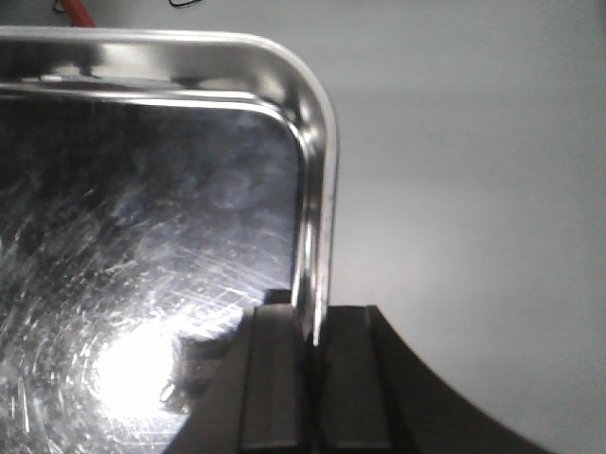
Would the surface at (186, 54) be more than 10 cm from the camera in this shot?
Yep.
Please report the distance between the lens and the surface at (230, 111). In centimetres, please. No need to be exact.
Depth: 15 cm.
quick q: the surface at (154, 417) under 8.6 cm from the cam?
Nope.
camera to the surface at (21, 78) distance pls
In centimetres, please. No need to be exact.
I'd say 17 cm.
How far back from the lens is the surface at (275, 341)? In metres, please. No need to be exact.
Roughly 0.09 m.
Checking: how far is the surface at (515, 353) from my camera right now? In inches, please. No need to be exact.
The depth is 38 in.
